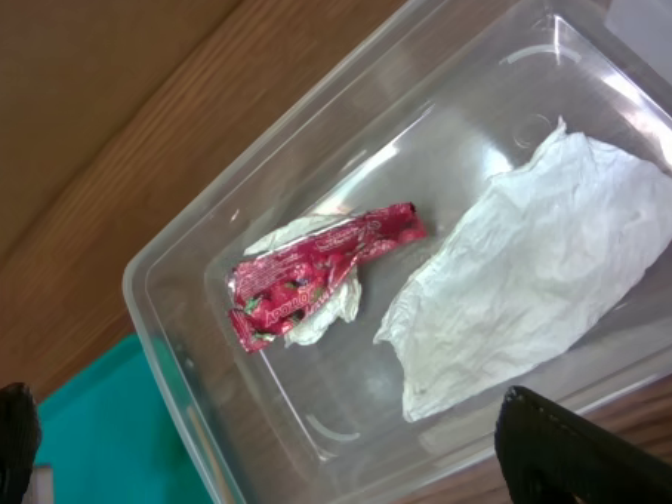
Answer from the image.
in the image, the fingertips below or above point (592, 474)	Above
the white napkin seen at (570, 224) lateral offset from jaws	Right by 0.17 m
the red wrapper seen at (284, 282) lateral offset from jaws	Right by 0.01 m
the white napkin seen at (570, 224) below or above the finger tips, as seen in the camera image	Above
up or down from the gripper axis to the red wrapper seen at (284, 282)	Down
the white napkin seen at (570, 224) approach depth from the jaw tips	0.17 m
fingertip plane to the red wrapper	0.20 m
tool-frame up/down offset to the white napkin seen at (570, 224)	Down by 0.03 m
